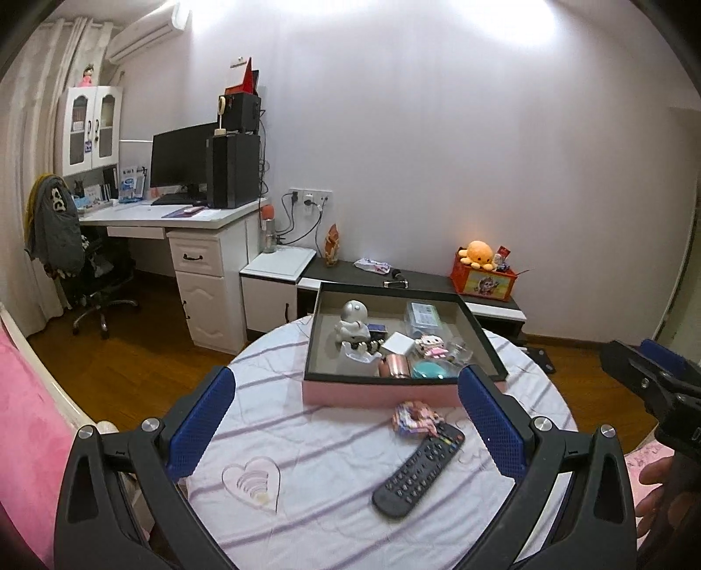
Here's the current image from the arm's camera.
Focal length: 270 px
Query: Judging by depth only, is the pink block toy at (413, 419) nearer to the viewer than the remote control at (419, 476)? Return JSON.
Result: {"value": false}
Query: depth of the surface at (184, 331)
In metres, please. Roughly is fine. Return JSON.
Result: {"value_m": 1.44}
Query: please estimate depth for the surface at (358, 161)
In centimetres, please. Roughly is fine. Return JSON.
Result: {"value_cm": 131}
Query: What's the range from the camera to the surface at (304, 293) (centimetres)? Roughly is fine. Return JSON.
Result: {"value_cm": 129}
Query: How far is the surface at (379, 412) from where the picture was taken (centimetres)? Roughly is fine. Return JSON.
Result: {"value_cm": 32}
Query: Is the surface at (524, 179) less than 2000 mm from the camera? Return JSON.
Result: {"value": true}
